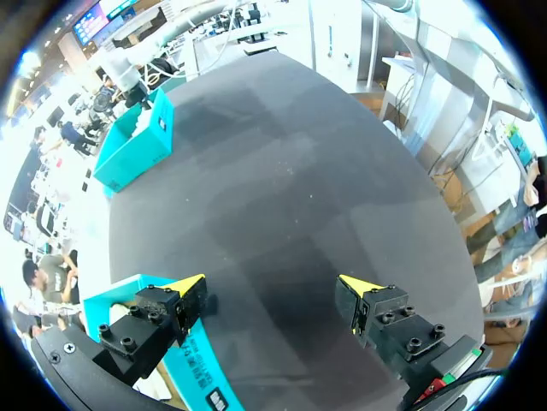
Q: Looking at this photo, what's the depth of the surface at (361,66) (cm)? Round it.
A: Around 141 centimeters
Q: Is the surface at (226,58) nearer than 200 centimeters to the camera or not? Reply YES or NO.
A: NO
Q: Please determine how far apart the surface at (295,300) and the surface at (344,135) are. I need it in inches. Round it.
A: Around 16 inches
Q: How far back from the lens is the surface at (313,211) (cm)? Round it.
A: Around 36 centimeters
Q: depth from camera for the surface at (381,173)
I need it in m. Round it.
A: Around 0.37 meters
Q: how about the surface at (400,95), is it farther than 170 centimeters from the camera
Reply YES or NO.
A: NO
